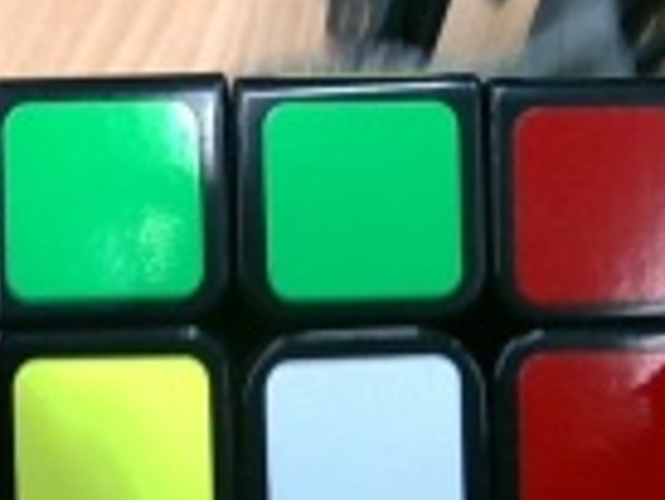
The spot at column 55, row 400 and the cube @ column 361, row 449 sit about 25 mm from each other.
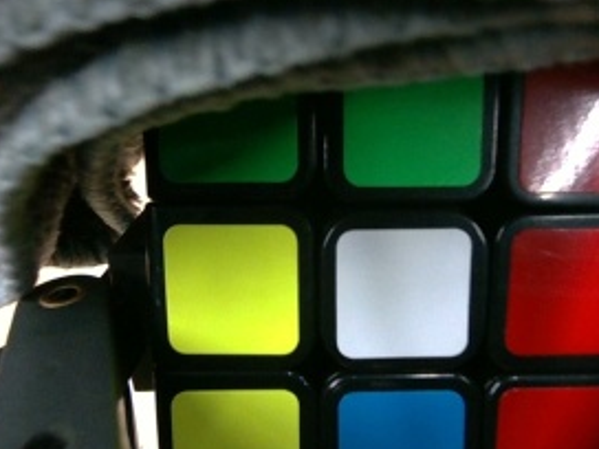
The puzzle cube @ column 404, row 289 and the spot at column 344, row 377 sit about 16 mm from each other.
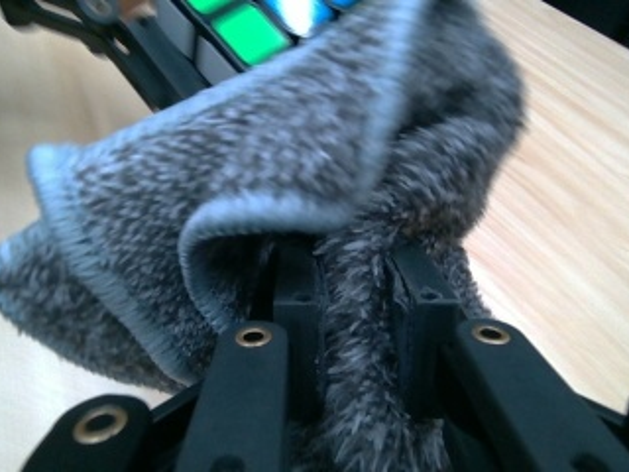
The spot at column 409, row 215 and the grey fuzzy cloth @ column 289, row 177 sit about 25 mm from each other.
